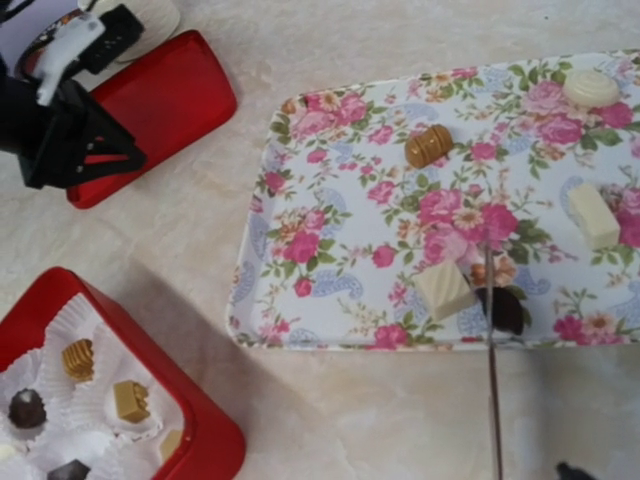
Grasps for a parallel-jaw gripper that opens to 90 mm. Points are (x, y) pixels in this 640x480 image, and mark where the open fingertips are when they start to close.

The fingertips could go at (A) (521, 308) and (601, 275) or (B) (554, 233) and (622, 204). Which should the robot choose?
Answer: B

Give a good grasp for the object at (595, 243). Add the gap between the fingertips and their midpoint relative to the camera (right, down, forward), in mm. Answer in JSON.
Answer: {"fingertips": [[561, 233], [620, 211]], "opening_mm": 38, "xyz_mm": [157, -10, 269]}

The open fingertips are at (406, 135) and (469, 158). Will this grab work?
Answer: Yes

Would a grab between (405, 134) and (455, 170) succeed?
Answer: Yes

